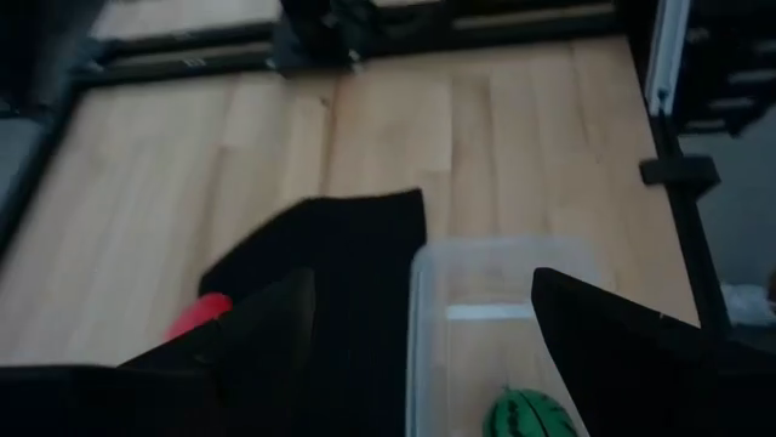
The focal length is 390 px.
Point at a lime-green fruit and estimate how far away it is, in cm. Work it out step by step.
Location: (526, 414)
Endpoints: (489, 413), (566, 413)
Apparent size = 566 - 489 = 77 px
True size: about 5.4 cm
Depth = focal length * true size / apparent size = 390 * 5.4 / 77 = 27.4 cm
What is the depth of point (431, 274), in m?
0.372
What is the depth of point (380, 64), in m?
0.510
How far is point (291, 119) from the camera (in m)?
0.495
